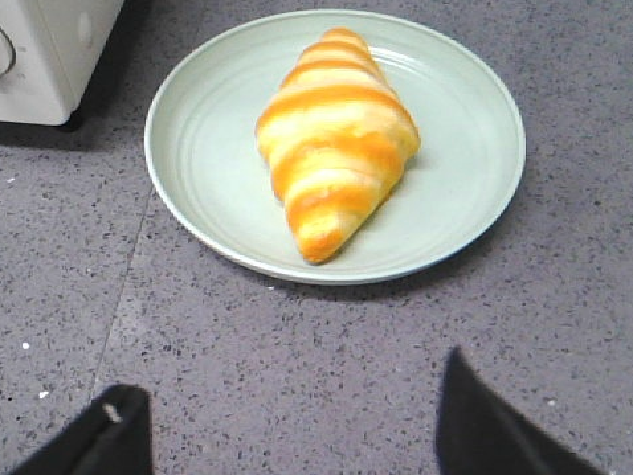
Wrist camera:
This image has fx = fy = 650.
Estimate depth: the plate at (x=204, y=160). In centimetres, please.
36.0 centimetres
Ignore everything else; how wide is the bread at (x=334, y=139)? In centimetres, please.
7.8 centimetres
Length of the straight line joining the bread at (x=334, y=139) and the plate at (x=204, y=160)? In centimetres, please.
8.3 centimetres
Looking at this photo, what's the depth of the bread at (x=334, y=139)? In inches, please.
12.3 inches
